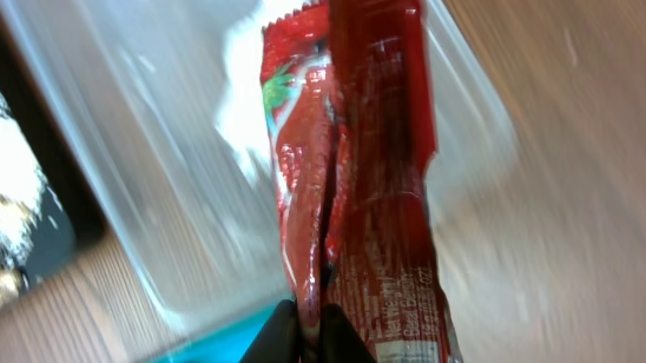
[request] From this vantage point, how far off is the point at (212,142)? Round it.
[reply] Around 29 cm.
[request] Checking: how far is the point at (51,248) from my camera right now? Round it.
[reply] The camera is 29 cm from the point at (51,248).
[request] What depth does the camera see the point at (196,213) at? Round it.
[reply] Looks like 29 cm.
